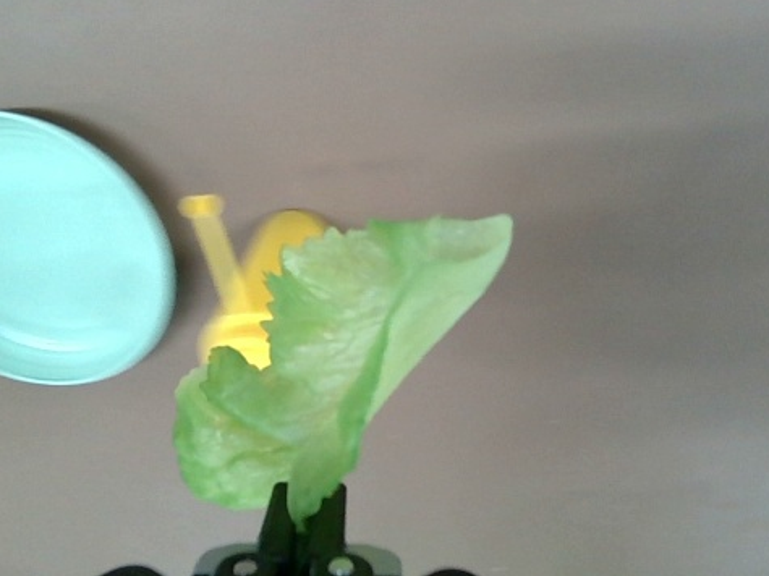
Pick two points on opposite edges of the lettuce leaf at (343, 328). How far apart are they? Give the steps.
True size: about 8.8 cm
Edge pixels: (207, 499), (432, 218)
Size in the image = sqrt((432 - 207)^2 + (499 - 218)^2) = 360 px
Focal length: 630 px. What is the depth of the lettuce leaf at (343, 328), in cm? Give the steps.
Distance = focal length * true size / size in the image = 630 * 8.8 / 360 = 15.4 cm
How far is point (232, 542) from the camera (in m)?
0.583
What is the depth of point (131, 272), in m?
0.431
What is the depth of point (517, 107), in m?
0.372
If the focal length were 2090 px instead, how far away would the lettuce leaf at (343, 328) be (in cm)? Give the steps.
Distance = focal length * true size / size in the image = 2090 * 8.8 / 360 = 51.1 cm
